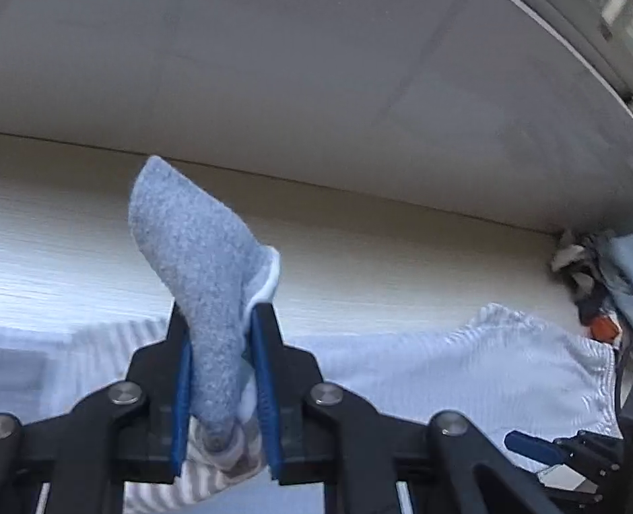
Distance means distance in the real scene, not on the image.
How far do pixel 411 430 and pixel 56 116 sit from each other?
1.125 ft

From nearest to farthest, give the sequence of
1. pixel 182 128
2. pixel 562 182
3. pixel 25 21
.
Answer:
pixel 25 21, pixel 182 128, pixel 562 182

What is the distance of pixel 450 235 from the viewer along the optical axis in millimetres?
519

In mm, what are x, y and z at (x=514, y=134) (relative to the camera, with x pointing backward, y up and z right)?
(-440, 133, 242)

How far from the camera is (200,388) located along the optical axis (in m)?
0.102

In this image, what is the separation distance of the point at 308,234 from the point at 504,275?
0.315 metres

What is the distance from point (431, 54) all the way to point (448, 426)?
323mm

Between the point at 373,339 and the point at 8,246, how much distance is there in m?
0.307

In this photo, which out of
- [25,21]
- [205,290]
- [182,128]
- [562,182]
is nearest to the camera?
[205,290]

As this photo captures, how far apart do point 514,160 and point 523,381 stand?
267 millimetres

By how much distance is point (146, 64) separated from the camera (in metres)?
0.267

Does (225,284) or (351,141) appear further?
(351,141)

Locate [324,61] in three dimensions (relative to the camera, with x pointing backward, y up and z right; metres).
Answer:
(-0.305, 0.152, 0.012)

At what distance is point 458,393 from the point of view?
1.209 feet

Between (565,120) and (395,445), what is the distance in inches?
20.10

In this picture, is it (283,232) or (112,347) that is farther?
(283,232)

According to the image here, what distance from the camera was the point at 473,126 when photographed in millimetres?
412

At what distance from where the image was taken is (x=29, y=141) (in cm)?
29.1

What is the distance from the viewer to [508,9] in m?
0.288

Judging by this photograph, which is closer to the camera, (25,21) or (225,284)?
(225,284)

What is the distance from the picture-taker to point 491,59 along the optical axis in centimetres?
33.4

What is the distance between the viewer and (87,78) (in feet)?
0.857

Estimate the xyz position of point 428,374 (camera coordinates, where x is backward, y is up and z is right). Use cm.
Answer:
(-36.0, -10.6, 10.5)
